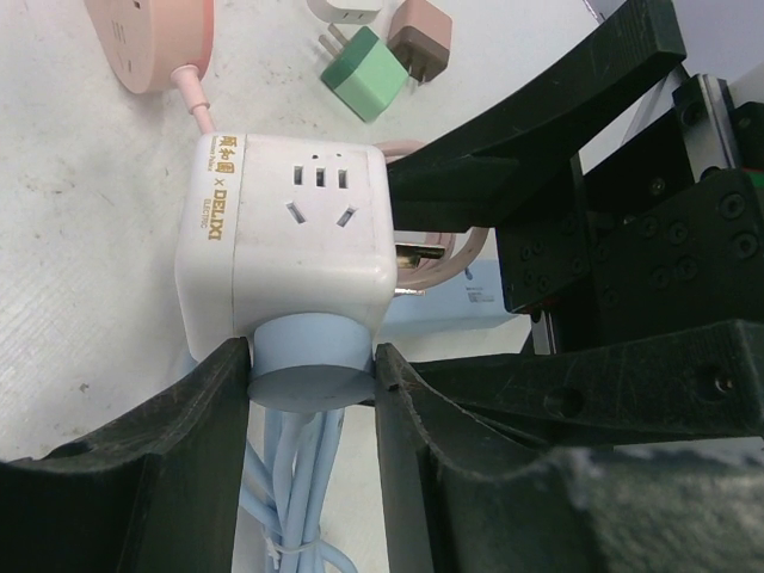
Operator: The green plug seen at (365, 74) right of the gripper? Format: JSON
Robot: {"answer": true}
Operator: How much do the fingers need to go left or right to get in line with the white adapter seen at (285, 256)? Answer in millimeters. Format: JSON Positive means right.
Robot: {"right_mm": -6}
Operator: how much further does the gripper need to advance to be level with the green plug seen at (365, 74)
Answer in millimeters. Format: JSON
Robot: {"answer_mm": 235}
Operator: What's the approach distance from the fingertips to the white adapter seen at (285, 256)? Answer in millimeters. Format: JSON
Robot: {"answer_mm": 9}
